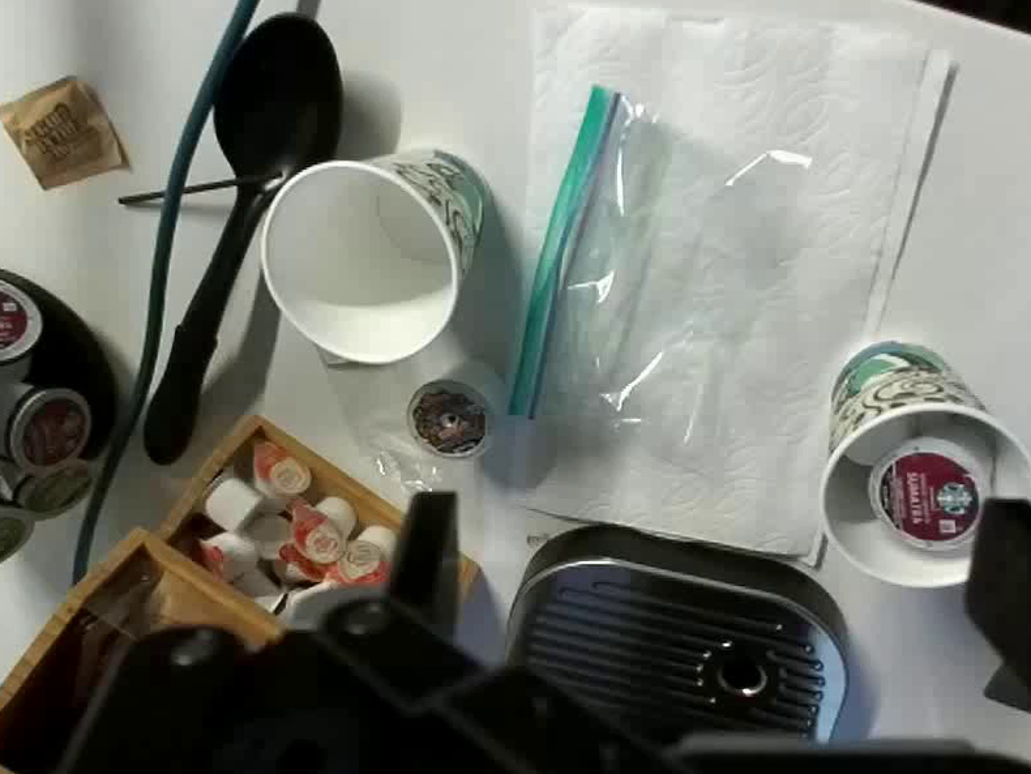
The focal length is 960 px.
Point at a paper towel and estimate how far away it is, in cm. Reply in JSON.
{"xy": [795, 103], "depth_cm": 45.2}
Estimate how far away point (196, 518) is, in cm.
58.0
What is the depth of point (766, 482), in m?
0.548
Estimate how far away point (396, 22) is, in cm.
47.5
